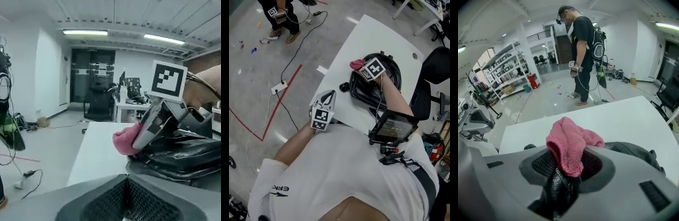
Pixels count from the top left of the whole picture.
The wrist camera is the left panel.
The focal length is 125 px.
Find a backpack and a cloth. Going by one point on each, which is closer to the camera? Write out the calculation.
Backpack: at (198, 160), depth ≈ 16.2 cm
Cloth: at (126, 142), depth ≈ 26.3 cm
Depths: 16.2 < 26.3
Closer: backpack
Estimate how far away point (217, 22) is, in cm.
223.1
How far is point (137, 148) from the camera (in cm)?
26.0
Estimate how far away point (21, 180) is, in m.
1.05
